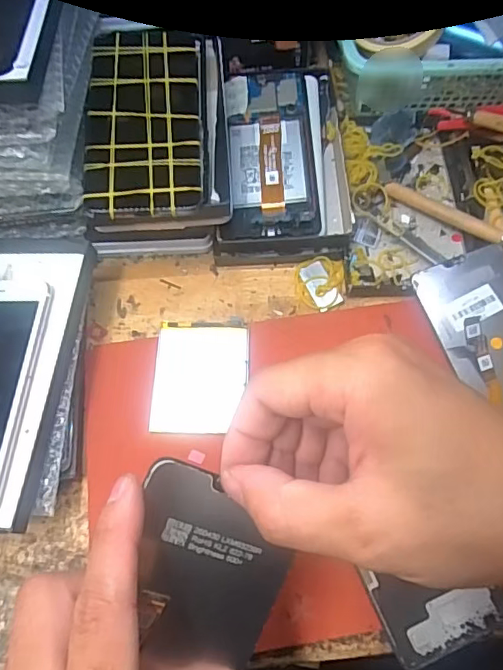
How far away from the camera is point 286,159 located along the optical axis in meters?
0.403

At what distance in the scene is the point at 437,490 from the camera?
16.1 centimetres

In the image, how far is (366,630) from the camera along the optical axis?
0.981ft

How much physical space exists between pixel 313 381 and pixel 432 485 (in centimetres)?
5.0

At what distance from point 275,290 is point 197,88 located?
0.155m

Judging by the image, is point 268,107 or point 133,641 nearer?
point 133,641

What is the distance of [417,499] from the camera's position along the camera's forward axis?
0.533 feet

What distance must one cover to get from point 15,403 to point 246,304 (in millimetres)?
171

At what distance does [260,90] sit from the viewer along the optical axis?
43.2 centimetres

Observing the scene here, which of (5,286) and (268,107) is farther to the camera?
(268,107)

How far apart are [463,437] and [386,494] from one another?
0.098ft

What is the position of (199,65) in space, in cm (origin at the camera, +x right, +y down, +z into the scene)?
(-3.8, -20.0, 39.2)

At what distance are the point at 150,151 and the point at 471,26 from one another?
298 mm

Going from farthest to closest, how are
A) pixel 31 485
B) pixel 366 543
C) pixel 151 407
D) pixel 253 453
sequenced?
pixel 151 407 > pixel 31 485 > pixel 253 453 > pixel 366 543

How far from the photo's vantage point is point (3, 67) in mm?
281

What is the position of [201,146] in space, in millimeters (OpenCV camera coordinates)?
(-34, -128, 361)

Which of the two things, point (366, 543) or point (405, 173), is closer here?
point (366, 543)

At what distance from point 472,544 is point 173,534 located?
0.109 metres

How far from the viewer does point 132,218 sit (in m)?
0.339

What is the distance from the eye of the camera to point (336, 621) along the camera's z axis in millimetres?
301

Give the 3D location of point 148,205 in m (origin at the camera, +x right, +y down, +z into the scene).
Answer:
(-0.066, -0.082, 0.335)

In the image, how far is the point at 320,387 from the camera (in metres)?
0.180

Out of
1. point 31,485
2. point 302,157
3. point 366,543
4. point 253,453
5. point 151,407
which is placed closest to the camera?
point 366,543
